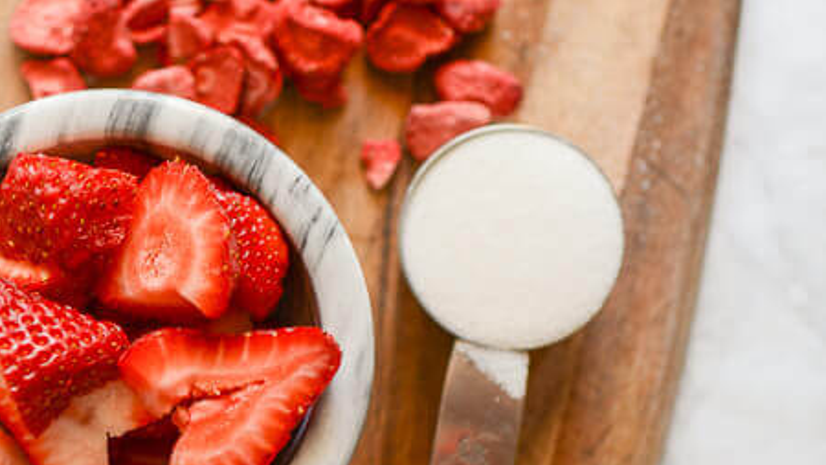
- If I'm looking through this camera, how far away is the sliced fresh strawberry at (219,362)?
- 48.9 cm.
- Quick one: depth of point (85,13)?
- 54.9 cm.
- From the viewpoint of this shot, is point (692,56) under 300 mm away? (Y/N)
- N.
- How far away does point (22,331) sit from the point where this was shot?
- 48.1 cm.
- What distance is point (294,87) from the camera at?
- 55.5 cm.
